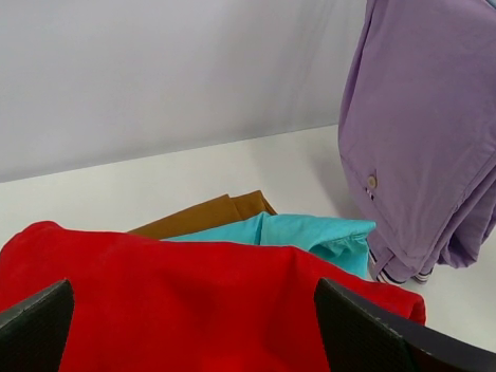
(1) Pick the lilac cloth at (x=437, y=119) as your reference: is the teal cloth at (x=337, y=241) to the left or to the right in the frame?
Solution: left
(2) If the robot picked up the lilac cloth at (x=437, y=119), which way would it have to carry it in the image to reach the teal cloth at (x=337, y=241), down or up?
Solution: down
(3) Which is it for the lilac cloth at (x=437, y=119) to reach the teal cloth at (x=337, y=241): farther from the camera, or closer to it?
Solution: closer
